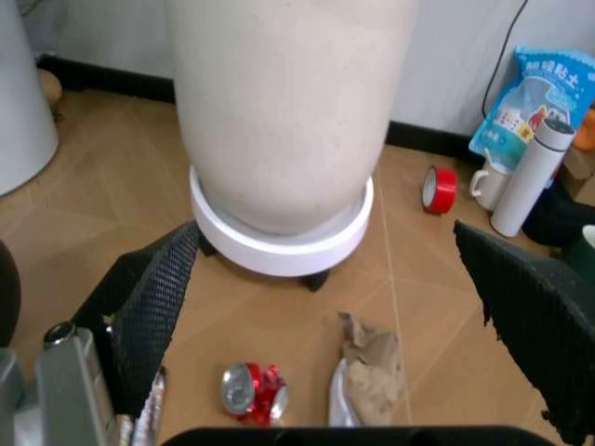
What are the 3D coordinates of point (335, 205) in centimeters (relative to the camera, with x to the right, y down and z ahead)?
(6.8, -2.4, 49.2)

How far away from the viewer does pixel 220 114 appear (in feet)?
1.366

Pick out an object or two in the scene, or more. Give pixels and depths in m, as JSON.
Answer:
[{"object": "crushed can", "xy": [253, 391], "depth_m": 0.426}]

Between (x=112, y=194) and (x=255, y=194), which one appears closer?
(x=255, y=194)

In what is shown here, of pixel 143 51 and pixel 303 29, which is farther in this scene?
pixel 143 51

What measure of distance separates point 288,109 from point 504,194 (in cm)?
64.8

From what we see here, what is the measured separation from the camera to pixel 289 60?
354 millimetres

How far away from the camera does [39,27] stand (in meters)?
0.927

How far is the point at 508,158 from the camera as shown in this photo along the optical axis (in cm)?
75.2

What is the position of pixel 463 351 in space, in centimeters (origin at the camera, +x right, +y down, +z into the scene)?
(32.3, 18.0, 56.6)

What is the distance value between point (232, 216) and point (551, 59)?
0.828 meters

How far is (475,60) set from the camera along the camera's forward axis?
2.693 feet

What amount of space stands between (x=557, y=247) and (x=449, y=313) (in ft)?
1.202

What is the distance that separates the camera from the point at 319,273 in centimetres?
57.7

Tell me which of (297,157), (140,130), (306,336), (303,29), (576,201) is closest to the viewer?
(303,29)

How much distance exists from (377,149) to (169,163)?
56.2 cm

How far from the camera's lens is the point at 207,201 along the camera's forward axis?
576mm

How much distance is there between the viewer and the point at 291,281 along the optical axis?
61.5 cm
